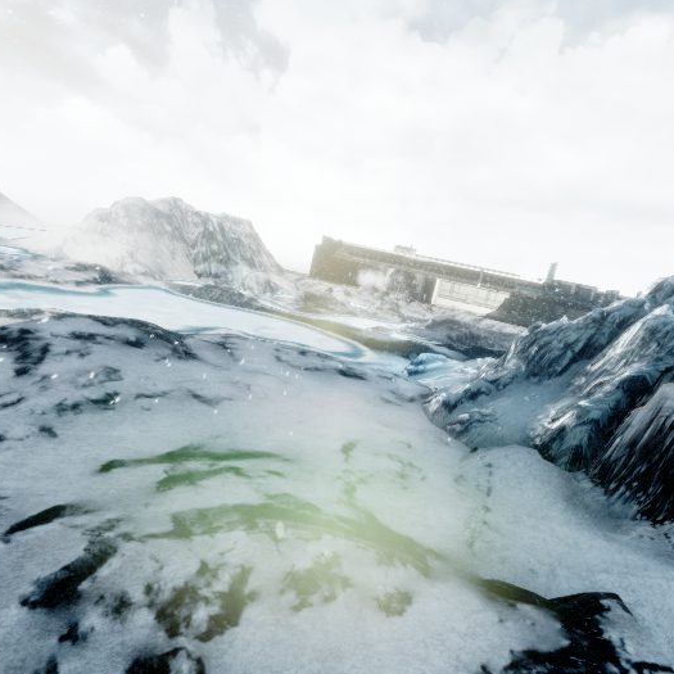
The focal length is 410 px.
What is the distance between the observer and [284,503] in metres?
5.40

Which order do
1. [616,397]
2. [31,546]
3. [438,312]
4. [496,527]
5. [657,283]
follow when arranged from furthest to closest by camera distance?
[438,312]
[657,283]
[616,397]
[496,527]
[31,546]

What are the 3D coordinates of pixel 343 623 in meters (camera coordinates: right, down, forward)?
(0.06, 2.73, 3.74)

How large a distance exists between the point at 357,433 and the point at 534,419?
13.2ft

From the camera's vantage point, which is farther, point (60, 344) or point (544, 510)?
point (60, 344)

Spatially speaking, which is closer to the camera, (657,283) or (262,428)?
(262,428)

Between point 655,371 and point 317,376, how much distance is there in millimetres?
8417

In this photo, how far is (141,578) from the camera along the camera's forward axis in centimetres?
376

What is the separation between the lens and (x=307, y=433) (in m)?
8.55

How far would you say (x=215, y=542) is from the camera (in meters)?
4.31

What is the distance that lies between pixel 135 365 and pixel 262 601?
26.0ft

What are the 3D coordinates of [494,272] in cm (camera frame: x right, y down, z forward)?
(1668, -667, 4414)

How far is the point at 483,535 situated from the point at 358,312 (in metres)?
26.9

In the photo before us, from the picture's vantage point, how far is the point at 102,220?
1132 inches

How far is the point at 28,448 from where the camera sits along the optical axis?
19.7 ft

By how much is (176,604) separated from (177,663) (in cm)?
53

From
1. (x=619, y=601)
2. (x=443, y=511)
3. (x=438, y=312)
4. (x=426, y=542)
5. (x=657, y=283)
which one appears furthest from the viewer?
(x=438, y=312)

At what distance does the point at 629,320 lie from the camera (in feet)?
35.1

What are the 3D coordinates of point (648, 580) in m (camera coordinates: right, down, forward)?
(3.72, 2.91, 4.74)

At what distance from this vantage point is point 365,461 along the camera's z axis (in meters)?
7.57

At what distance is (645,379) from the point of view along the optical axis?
768 cm

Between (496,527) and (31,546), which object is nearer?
(31,546)

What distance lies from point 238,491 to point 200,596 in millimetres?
1961
